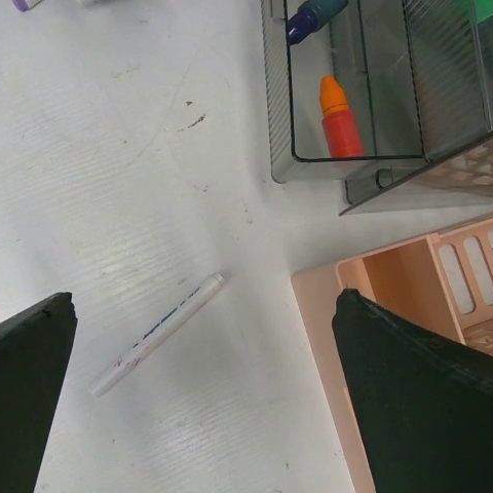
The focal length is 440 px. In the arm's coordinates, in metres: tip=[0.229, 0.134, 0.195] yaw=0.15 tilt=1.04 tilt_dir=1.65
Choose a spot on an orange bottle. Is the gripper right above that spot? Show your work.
Orange bottle: at (339, 120)
Going straight down, the gripper lands at: (179, 312)
Offset right in the picture: about 0.099 m
Offset up in the picture: about 0.121 m
Picture right, in the arm's axes = (cos(yaw), sin(yaw)) = (cos(0.15), sin(0.15)) = (0.989, 0.149)
Picture up, in the arm's axes = (-sin(yaw), cos(yaw)) = (-0.149, 0.989)
Move = offset right * picture right + offset up * picture up = 0.099 * (0.989, 0.149) + 0.121 * (-0.149, 0.989) = (0.080, 0.134) m
Target = tip + move = (0.229, 0.134) + (0.080, 0.134) = (0.309, 0.268) m
Distance to move = sqrt(0.080^2 + 0.134^2) = 0.156 m
Lined up (within 0.02 m)? 0.156 >= 0.02, so no
